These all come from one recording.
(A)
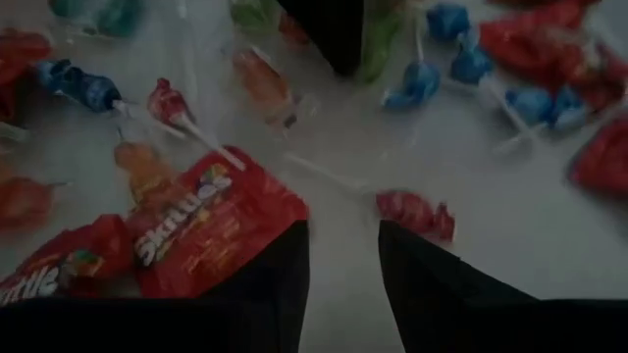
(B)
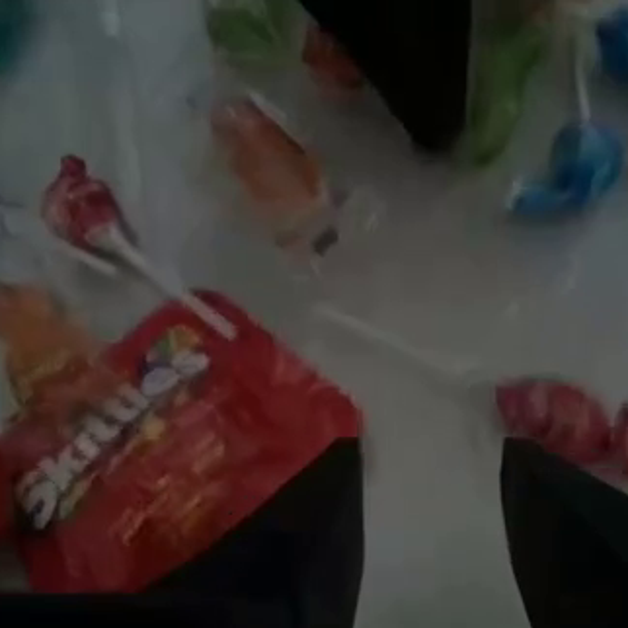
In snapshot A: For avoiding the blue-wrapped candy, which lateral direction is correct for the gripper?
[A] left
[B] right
A
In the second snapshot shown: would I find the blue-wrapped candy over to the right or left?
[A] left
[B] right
B
